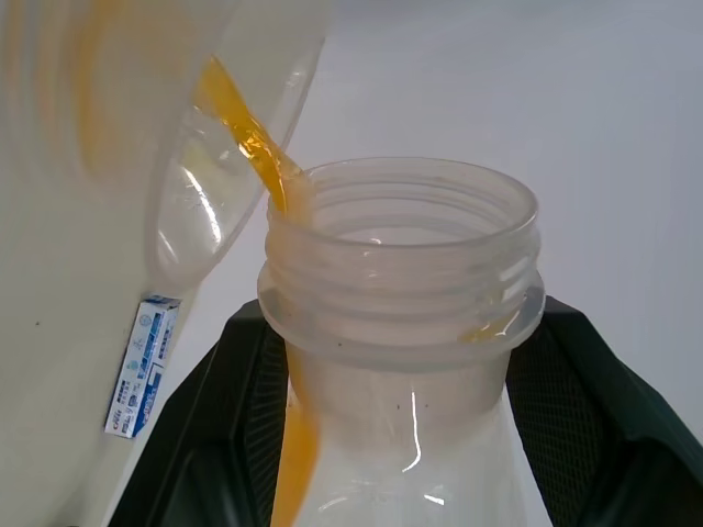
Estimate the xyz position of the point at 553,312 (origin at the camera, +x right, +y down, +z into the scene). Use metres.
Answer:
(0.036, 0.009, 0.075)

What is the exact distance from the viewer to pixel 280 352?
0.254ft

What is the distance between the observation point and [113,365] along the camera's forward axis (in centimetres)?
46.5

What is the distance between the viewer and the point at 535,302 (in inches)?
3.11

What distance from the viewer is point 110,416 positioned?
0.490m

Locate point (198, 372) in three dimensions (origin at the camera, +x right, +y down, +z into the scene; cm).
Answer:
(-2.3, 1.7, 6.7)

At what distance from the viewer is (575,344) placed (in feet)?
0.228

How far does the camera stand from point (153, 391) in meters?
0.508

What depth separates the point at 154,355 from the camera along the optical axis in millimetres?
490

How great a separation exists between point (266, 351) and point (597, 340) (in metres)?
0.054

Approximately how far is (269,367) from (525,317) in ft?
0.150

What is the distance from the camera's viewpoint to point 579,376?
0.065 m

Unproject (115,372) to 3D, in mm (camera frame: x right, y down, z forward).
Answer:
(-255, 123, 476)

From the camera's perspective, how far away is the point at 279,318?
76mm
